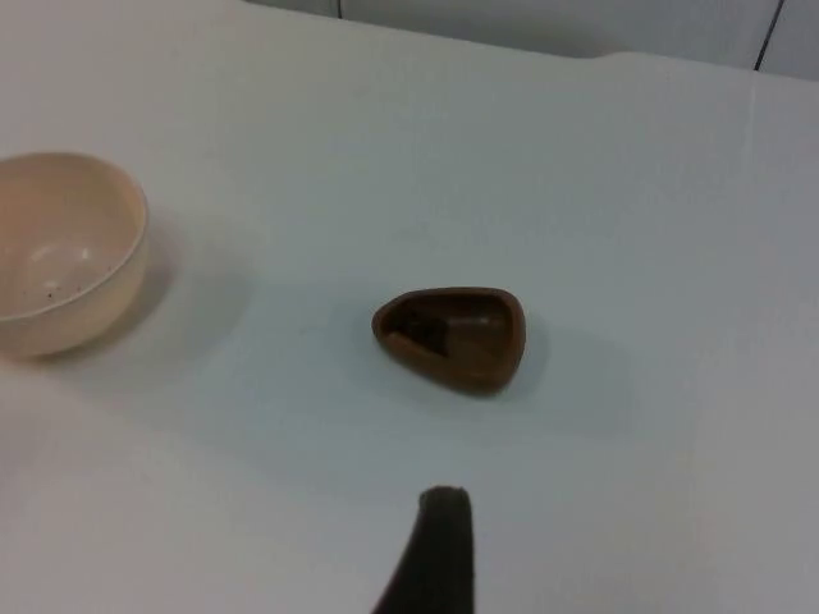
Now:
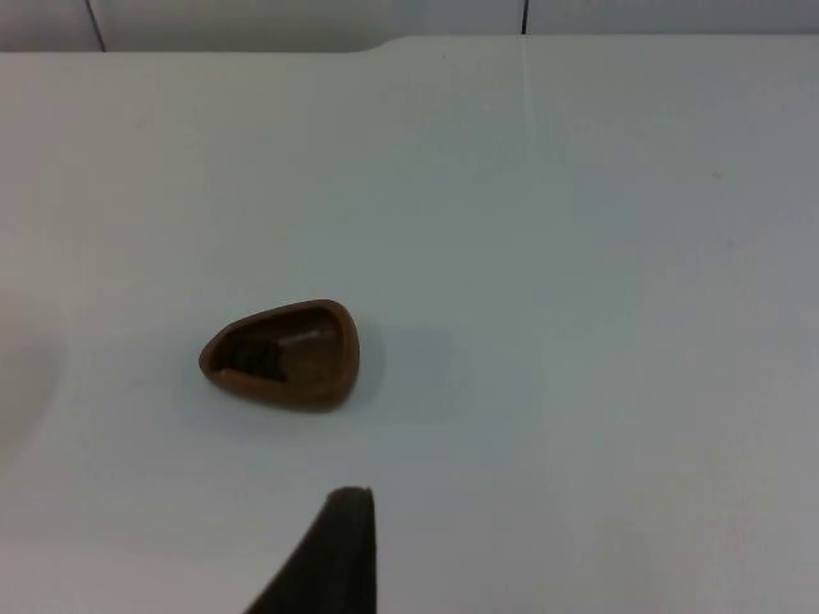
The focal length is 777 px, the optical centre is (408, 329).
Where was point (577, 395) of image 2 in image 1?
[741, 444]
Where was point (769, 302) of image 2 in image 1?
out of view
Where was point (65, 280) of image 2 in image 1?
[268, 222]
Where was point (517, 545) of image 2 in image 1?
[646, 575]
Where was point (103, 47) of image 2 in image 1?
[340, 17]
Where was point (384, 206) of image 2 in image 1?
[576, 213]
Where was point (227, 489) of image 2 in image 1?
[374, 444]
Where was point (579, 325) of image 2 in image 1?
[757, 374]
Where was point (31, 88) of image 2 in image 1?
[271, 43]
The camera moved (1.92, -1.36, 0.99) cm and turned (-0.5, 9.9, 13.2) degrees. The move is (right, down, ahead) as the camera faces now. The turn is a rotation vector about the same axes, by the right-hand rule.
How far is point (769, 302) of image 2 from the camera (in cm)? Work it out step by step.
Same point in image 1: out of view, so can't triangulate
Estimated depth ≈ 50.9 cm
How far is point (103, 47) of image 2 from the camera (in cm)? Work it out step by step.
Same point in image 1: (340, 17)
Lens distortion: small
With the camera's turn undone = (340, 17) rotated by (0.5, -9.9, -13.2) degrees = (127, 37)
Shift in x = 127 - 103 = 24 px
Pixels from centre = 127 - 408 = -281 px
Depth = (focal length * move right - pixels from centre * move ahead) / shift = (777 * 1.92 - (-281) * 0.99) / 24 = (1491.84 - (-278.19)) / 24 = 1770.03 / 24 = 73.8 cm
